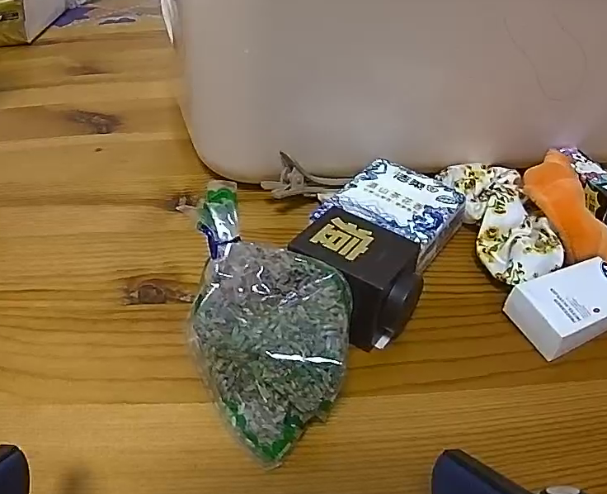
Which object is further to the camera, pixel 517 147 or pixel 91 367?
pixel 517 147

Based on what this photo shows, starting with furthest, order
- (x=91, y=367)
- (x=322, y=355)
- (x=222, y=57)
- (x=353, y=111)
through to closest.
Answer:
(x=353, y=111) → (x=222, y=57) → (x=91, y=367) → (x=322, y=355)

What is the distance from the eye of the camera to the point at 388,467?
0.597ft

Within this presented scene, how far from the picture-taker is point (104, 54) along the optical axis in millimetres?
448

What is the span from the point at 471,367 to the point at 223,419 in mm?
93

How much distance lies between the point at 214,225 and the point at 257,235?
6.3cm

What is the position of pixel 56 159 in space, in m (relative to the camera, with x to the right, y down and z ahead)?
(-0.134, -0.050, 0.316)

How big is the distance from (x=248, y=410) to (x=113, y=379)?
0.05 metres

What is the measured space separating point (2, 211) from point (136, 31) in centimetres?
27.5

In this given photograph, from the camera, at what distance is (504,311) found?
239 millimetres

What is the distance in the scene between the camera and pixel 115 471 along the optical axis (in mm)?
172

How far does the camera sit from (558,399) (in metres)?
0.21

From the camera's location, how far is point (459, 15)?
25.1 centimetres

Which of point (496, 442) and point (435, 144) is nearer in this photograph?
point (496, 442)

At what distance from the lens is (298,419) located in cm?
18.1

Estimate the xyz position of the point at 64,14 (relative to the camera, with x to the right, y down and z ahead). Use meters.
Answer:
(-0.225, -0.232, 0.538)

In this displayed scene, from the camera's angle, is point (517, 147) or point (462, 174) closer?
point (462, 174)

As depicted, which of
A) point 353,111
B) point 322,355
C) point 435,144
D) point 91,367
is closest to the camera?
point 322,355

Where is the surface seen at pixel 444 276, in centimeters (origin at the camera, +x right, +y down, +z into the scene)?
(6.1, 1.2, 26.0)

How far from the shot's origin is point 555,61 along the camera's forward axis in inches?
11.05

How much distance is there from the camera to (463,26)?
0.837ft

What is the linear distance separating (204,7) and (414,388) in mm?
170
